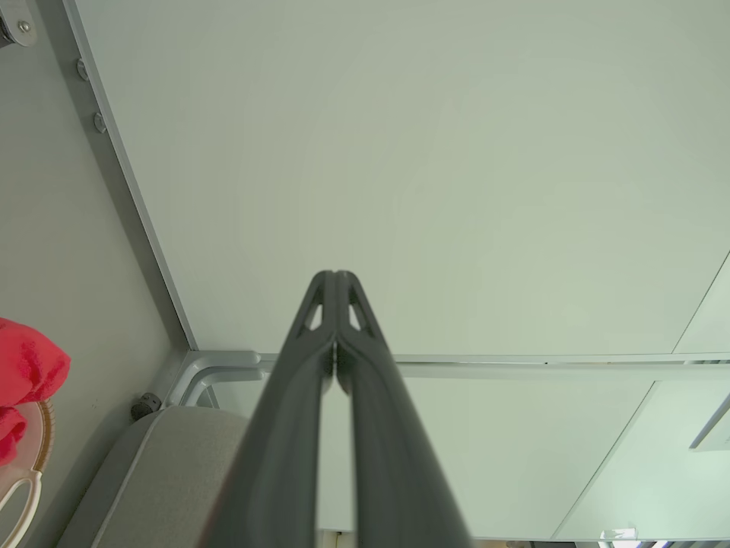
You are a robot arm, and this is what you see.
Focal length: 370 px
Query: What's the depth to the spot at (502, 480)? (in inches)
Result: around 49 in
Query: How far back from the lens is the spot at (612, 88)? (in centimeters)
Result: around 57 cm
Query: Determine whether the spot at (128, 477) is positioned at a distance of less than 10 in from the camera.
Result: no
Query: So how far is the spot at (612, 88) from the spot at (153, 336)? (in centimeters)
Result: around 101 cm
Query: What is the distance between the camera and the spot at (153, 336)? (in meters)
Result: around 0.85 m
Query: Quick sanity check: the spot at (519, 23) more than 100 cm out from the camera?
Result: no
